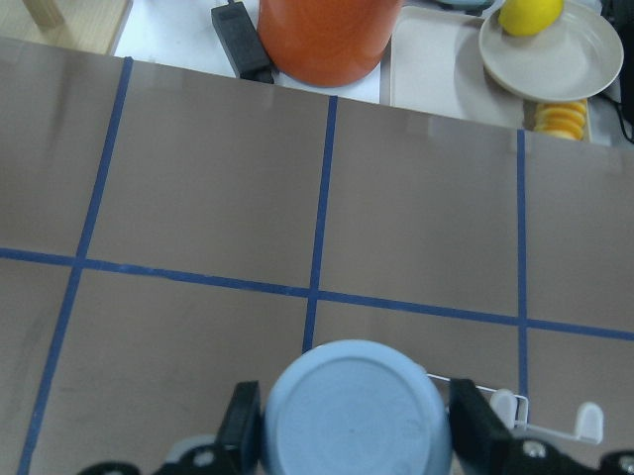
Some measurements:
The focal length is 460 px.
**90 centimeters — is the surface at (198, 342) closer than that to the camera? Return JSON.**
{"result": true}

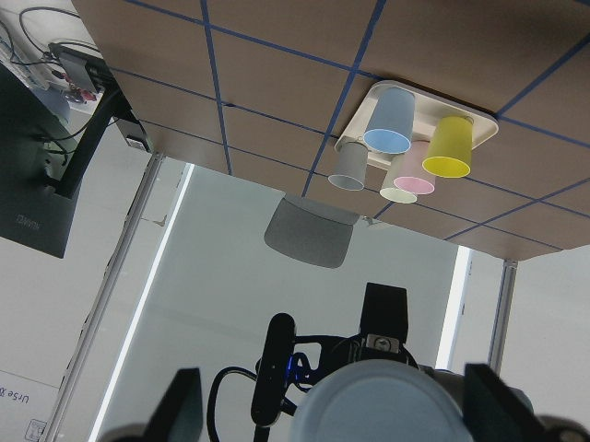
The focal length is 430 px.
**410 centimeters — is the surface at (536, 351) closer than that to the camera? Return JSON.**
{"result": true}

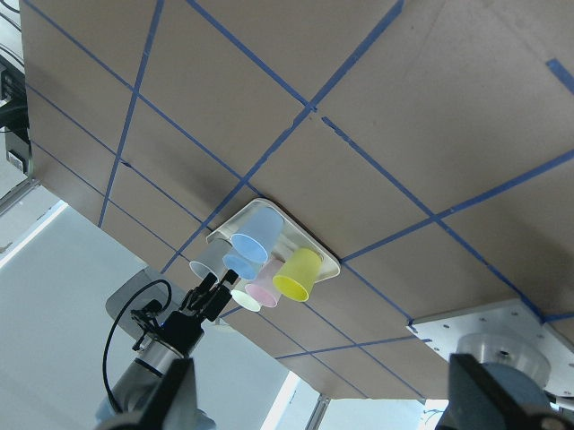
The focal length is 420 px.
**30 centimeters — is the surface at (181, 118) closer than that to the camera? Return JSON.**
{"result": false}

